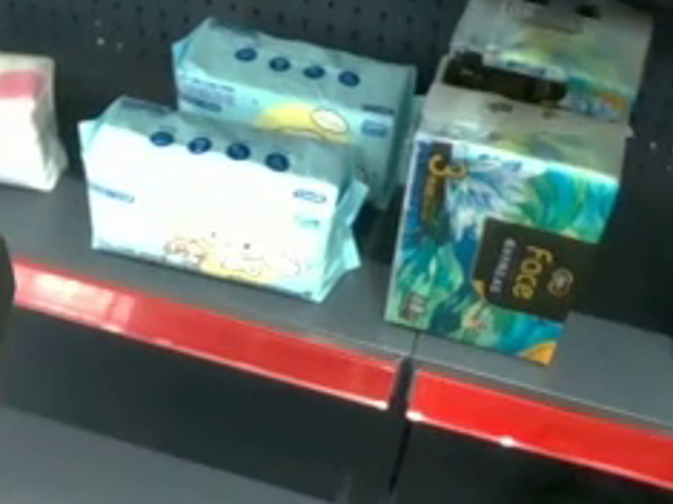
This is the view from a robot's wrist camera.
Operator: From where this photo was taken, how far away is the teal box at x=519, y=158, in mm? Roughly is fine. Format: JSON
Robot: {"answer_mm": 593}
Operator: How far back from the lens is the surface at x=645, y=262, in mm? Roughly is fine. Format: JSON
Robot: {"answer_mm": 809}
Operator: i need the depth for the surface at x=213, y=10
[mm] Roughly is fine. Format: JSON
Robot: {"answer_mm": 867}
